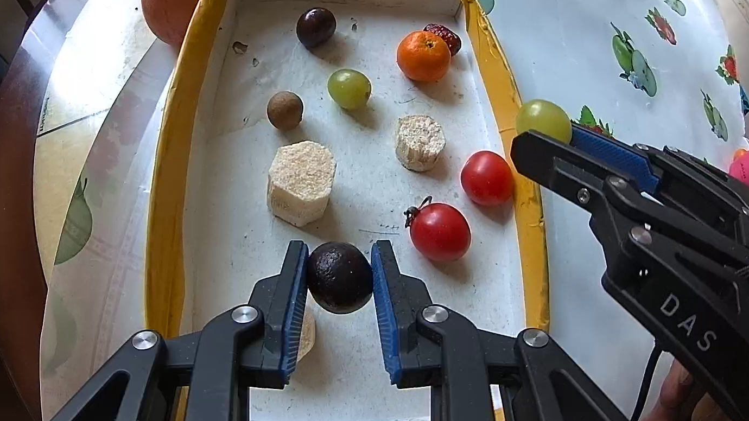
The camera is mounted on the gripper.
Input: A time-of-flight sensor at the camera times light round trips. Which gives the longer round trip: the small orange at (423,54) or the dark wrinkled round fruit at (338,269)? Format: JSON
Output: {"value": "the small orange"}
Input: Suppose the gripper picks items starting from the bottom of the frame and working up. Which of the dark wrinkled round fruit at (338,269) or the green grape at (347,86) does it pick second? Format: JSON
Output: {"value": "the green grape"}
